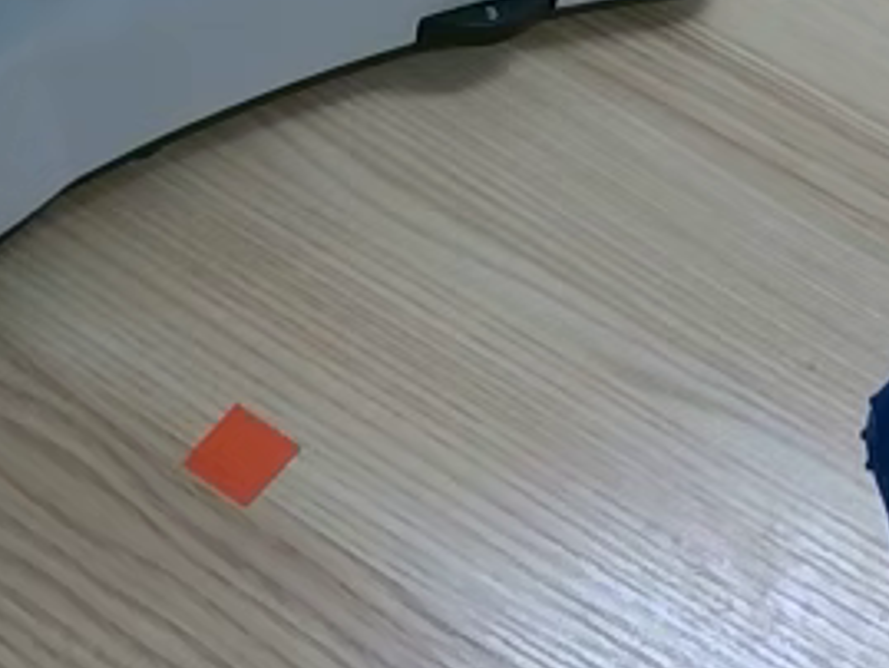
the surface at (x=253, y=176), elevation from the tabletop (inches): 0.0
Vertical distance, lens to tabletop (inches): 10.9
